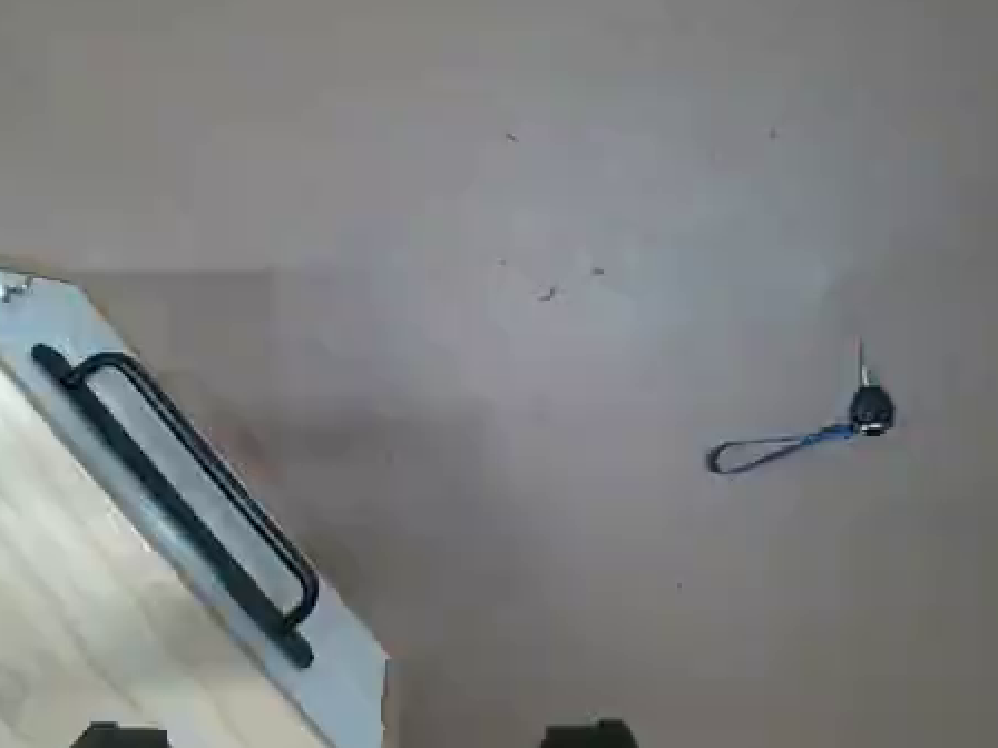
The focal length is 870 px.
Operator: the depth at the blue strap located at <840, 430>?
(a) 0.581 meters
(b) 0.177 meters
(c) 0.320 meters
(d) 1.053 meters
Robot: a
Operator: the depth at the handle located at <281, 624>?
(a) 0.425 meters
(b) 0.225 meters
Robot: a
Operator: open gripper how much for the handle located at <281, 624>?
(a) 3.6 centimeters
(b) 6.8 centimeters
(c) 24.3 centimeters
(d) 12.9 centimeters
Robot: a
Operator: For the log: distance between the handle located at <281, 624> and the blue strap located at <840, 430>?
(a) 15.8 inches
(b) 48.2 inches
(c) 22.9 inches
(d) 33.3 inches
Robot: a
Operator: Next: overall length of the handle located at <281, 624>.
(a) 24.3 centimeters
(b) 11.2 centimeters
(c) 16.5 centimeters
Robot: c
